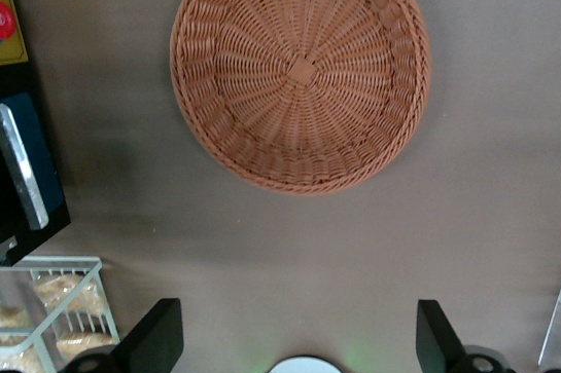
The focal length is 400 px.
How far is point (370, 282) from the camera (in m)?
0.633
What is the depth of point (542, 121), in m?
0.511
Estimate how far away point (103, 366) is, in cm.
10.5
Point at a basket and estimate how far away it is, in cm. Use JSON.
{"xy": [301, 53], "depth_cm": 47.8}
